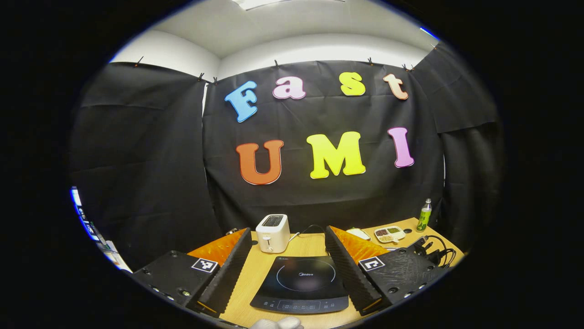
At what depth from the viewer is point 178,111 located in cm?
69.1

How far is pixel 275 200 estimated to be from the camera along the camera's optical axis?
869mm

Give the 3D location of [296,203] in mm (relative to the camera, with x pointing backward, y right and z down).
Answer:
(-851, 37, 250)

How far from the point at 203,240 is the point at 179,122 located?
89.9 cm

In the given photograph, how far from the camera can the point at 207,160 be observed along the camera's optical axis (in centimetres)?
91.5

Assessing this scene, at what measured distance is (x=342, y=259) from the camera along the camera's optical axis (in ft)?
0.28

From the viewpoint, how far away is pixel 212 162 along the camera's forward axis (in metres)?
0.91

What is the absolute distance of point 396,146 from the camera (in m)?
0.75

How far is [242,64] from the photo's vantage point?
3.506 ft

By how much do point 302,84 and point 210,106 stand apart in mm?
728

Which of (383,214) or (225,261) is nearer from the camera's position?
(225,261)

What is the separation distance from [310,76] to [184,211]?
131.7 cm

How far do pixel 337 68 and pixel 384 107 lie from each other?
48.0 centimetres

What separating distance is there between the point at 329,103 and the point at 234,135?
0.68 m

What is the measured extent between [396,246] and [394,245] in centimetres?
1.0

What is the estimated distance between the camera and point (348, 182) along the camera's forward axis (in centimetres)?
81.4

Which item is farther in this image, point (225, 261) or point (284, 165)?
point (284, 165)

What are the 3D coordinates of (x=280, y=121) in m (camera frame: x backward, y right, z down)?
(-0.889, -0.063, -0.322)

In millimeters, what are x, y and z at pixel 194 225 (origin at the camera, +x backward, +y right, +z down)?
(-715, -611, 424)

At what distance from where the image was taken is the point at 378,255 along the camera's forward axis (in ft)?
0.23
